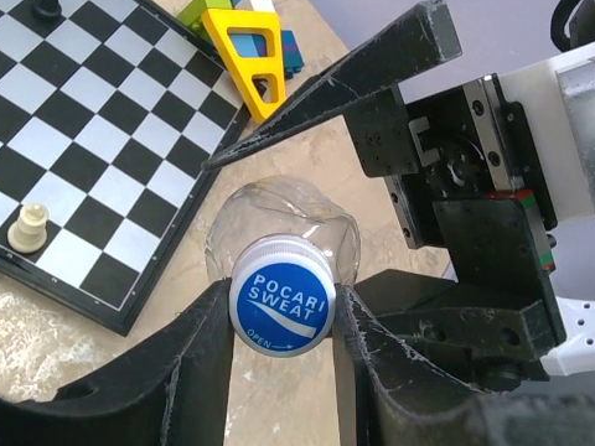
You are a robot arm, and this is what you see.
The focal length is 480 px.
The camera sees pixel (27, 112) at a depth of 401 mm.
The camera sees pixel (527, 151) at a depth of 167 mm.
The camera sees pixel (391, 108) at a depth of 211 mm.
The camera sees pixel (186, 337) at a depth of 99 mm.
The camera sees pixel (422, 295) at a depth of 210 mm.
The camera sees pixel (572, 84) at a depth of 139 mm.
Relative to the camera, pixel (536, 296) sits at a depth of 178 mm.
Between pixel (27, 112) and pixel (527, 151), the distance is 390 mm.
